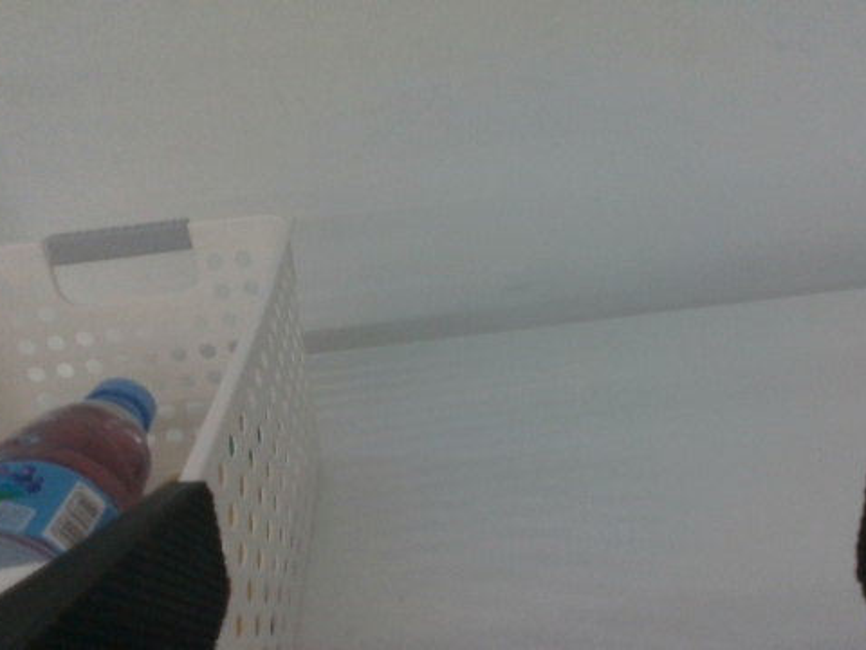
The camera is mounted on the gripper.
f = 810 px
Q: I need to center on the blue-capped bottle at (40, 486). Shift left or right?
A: Left.
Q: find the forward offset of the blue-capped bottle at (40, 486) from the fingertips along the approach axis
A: 6.0 inches.
